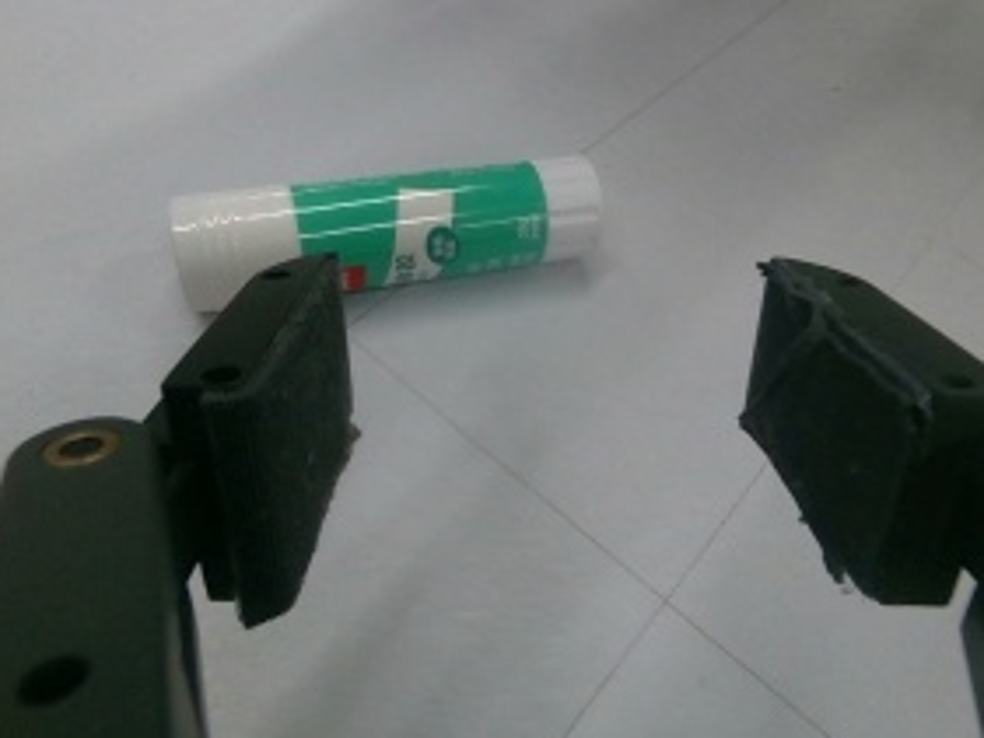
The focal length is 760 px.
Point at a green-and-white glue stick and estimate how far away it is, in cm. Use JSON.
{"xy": [453, 222], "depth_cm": 17.0}
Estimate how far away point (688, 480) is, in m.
0.166
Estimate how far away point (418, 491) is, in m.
0.157
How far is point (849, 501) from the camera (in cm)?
8.6
